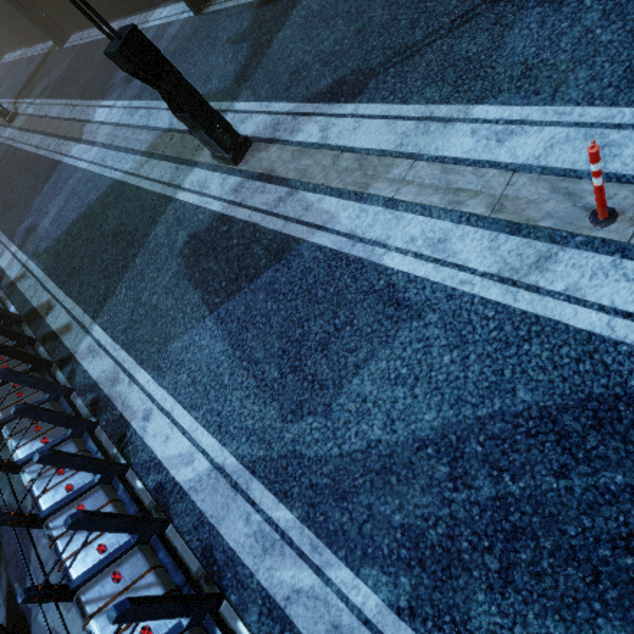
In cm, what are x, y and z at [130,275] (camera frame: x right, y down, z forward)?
(-351, -78, 840)

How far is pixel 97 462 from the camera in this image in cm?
582

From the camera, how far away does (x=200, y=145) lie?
8.90 m

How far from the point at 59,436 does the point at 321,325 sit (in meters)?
4.44

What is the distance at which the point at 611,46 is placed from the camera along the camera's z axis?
4914mm

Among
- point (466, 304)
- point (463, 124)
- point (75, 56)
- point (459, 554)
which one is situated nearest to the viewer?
point (459, 554)

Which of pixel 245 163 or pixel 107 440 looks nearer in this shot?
pixel 107 440

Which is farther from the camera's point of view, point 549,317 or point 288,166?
point 288,166

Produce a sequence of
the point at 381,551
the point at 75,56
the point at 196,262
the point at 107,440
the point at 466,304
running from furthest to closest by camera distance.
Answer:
the point at 75,56 > the point at 196,262 > the point at 107,440 > the point at 466,304 > the point at 381,551

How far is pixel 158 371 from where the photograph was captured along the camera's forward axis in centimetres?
678

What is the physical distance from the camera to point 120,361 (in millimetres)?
7439

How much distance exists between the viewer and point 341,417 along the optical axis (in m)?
4.83

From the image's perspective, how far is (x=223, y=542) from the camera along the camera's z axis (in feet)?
16.3

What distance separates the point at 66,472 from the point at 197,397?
7.05 ft

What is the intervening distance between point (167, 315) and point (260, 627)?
4534 millimetres

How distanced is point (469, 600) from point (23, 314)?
10722mm

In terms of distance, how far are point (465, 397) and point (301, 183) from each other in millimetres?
4045

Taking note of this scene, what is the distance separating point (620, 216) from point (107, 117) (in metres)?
13.1

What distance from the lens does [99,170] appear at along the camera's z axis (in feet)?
37.3

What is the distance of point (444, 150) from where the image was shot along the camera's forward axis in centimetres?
558

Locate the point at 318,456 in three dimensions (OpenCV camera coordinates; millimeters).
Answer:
(-1, 1443, 4790)

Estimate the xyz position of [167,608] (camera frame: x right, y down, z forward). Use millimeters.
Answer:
(-1358, 2625, 4091)

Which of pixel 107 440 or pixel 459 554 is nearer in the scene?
pixel 459 554
